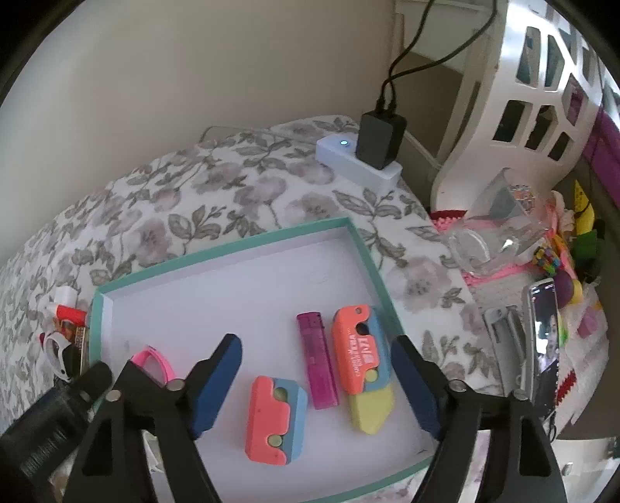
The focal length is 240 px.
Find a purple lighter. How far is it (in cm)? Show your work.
Location: (316, 364)
Opposite edges: (304, 362), (331, 358)
Size in pixels = sqrt((331 - 304)^2 + (362 - 358)^2) = 27 px
Actual size ≈ 2.1 cm
Distance = focal length * actual size / size in pixels = 240 * 2.1 / 27 = 18.7 cm
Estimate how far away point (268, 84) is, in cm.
32.8
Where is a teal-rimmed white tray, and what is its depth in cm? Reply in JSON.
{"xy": [368, 251], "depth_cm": 20.5}
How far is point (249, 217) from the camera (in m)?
0.264
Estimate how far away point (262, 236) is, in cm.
21.5
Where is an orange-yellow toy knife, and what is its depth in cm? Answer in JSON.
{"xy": [363, 360], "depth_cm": 16.8}
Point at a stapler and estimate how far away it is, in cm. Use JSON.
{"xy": [503, 340], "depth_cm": 19.3}
